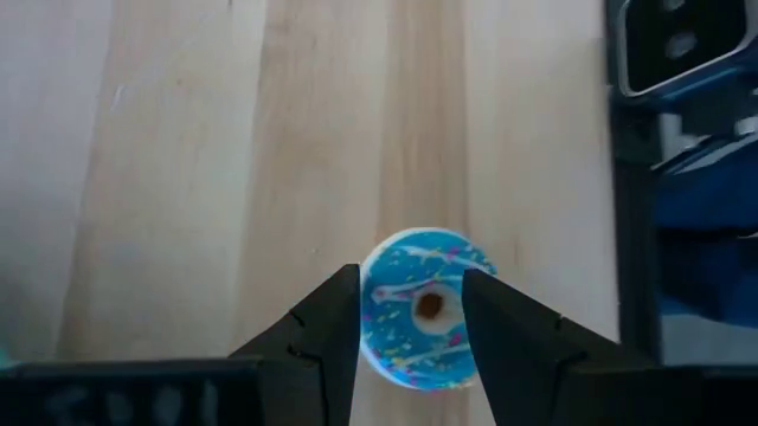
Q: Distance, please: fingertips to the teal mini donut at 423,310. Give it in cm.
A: 0.8
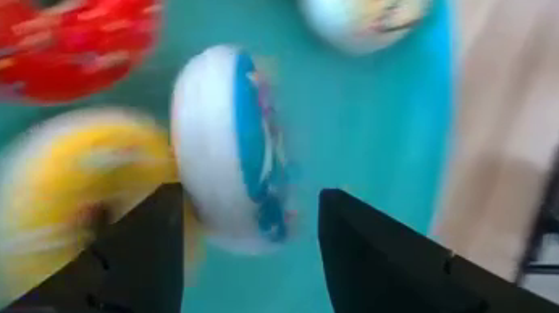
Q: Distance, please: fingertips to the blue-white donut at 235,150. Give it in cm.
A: 2.3
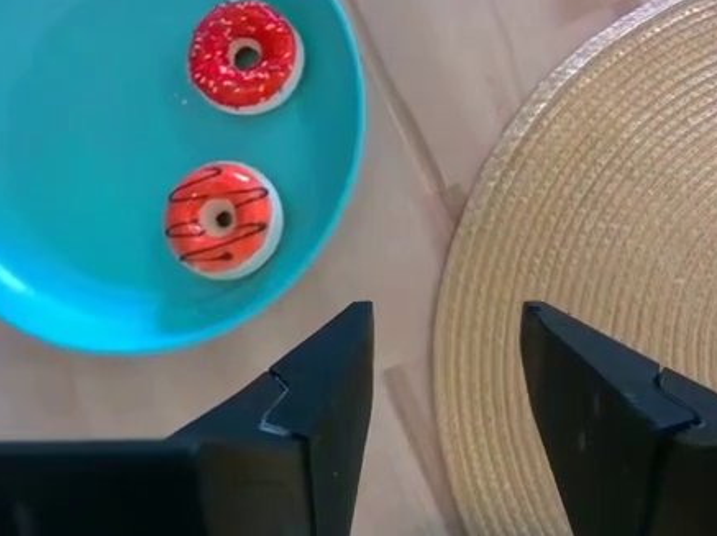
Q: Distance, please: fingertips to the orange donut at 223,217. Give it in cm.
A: 15.4
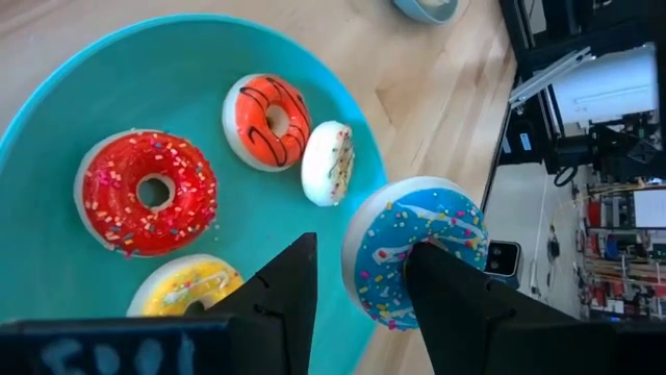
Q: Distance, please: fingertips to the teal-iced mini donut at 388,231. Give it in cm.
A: 2.0
